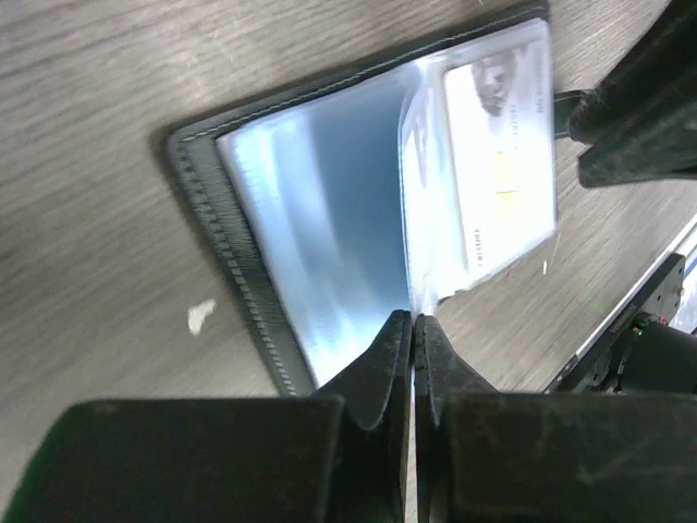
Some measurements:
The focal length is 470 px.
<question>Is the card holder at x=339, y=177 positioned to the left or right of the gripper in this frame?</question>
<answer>Left, judging by the image.</answer>
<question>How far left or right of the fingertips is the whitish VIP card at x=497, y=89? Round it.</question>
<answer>My estimate is 3 cm to the right.</answer>
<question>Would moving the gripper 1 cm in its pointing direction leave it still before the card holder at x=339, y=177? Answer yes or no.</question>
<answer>yes</answer>
